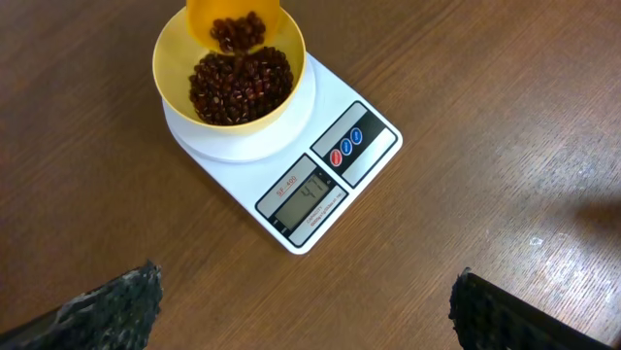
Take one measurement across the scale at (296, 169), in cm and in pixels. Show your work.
Real span ≈ 15.1 cm
Opposite edges: (224, 188), (333, 74)
Apparent span = √((333 - 224)² + (188 - 74)²) = 158 px
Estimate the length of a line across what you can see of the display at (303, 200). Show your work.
Real span ≈ 5.2 cm
Opposite edges: (282, 223), (321, 181)
Apparent span = √((321 - 282)² + (223 - 181)²) = 57 px
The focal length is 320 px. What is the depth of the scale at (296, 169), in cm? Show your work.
Distance = focal length · real span / apparent span = 320 · 15.1 / 158 = 30.6 cm
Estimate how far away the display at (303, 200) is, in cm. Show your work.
Distance = focal length · real span / apparent span = 320 · 5.2 / 57 = 29.2 cm
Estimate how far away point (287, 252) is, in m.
0.292
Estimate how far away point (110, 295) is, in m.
0.074
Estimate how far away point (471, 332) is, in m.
0.089
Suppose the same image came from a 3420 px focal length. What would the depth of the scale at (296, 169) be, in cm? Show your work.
Distance = focal length · real span / apparent span = 3420 · 15.1 / 158 = 326.8 cm
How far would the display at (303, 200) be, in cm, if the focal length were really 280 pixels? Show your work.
Distance = focal length · real span / apparent span = 280 · 5.2 / 57 = 25.5 cm
